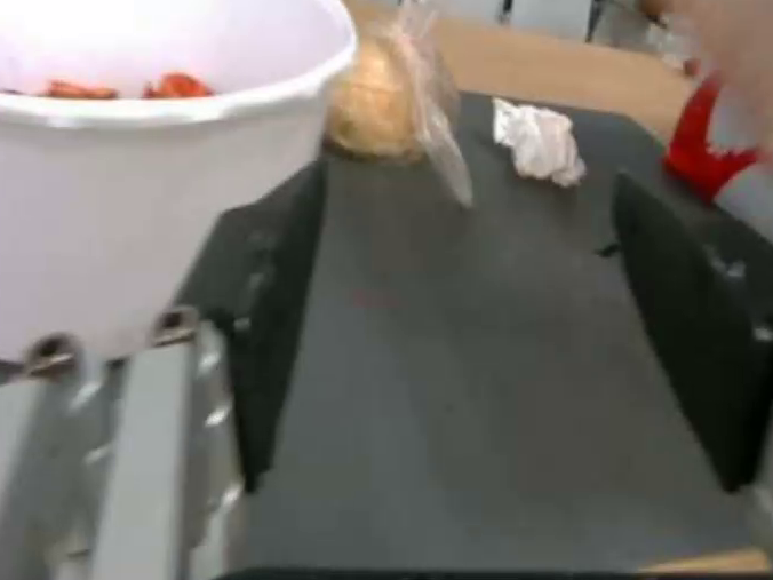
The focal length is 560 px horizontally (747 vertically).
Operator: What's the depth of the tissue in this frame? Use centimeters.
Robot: 42.2 cm
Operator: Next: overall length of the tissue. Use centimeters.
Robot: 6.5 cm
